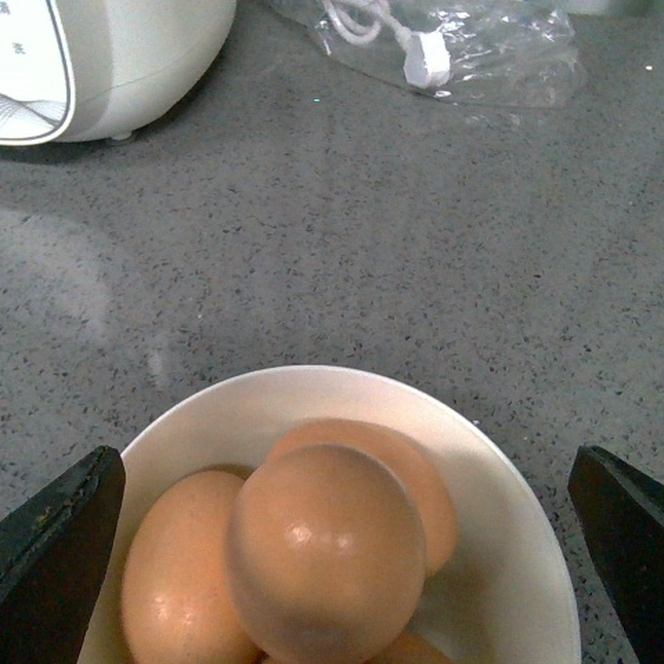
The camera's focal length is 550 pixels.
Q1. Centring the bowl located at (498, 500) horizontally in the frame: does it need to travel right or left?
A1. Left

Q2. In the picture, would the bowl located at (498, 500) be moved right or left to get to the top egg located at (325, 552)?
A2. Left

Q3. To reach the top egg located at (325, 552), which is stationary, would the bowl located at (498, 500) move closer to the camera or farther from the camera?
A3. Closer

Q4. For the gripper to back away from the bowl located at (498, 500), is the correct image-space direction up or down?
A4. Up

